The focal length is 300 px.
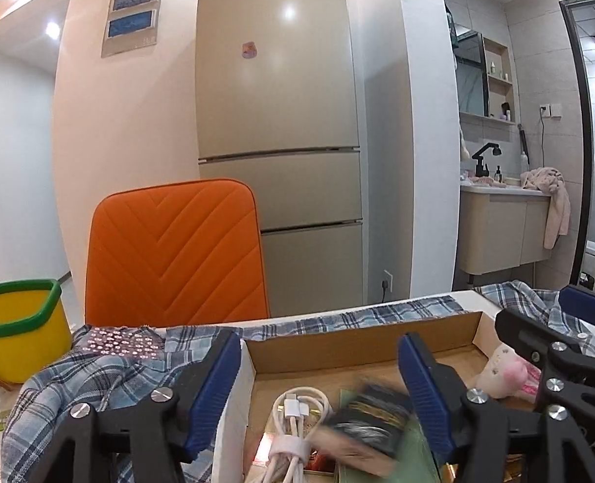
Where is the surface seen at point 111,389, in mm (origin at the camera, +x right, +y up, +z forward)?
(-159, -121, 195)

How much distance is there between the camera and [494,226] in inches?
46.76

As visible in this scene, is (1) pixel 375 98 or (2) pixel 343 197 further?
(1) pixel 375 98

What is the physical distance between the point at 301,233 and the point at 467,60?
155.4 cm

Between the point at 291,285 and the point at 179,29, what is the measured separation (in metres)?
1.35

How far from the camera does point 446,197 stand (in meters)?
1.12

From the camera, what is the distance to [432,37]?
0.95m

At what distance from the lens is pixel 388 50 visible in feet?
3.57

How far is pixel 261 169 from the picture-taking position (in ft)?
2.97

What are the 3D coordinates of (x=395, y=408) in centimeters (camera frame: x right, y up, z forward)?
(5.8, -10.0, 15.4)

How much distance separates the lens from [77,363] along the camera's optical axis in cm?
22.0

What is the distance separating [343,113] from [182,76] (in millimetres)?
862

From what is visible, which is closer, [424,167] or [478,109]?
[424,167]

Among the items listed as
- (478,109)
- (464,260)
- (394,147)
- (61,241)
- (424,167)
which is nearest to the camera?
(424,167)

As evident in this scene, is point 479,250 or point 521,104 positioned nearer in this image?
point 479,250

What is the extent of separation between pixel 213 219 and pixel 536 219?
1.61 metres

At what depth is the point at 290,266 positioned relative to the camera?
99.0cm

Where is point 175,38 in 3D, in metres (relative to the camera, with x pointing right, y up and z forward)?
(-0.619, 1.015, 1.157)

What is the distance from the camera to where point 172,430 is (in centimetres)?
6.7

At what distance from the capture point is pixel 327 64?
860 mm

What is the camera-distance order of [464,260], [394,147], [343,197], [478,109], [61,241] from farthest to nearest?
[61,241] → [478,109] → [464,260] → [394,147] → [343,197]

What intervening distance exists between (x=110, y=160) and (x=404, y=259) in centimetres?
147.0

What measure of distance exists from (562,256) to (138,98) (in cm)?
257.1
